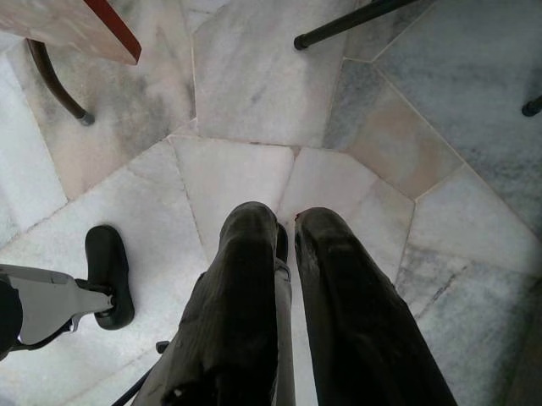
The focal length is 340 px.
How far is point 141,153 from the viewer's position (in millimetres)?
650

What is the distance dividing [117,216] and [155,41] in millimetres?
348

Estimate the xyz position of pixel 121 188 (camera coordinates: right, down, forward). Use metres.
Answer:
(-0.285, -0.023, 0.652)

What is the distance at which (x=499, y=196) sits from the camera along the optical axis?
63.0 cm

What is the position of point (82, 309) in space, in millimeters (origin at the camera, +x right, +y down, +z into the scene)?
(-290, 171, 524)

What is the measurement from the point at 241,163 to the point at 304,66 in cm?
21.8

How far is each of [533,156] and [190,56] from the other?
0.673 meters

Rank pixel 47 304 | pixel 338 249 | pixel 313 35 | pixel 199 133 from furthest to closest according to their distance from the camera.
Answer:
pixel 199 133, pixel 313 35, pixel 47 304, pixel 338 249

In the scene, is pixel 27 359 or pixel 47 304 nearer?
pixel 47 304

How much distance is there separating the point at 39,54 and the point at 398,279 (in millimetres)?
710

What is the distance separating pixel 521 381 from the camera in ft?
2.041

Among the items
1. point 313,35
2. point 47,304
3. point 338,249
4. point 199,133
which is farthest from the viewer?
point 199,133

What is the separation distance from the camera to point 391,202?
2.087ft

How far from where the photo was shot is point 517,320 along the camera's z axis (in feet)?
2.078

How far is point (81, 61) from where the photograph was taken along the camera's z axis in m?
0.653

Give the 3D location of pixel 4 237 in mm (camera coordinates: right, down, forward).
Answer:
(-524, 73, 667)

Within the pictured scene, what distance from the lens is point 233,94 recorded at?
25.27 inches

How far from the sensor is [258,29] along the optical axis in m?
0.639

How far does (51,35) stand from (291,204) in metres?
0.434

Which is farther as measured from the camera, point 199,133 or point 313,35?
point 199,133

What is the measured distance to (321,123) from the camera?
0.635m

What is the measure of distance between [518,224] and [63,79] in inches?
36.01
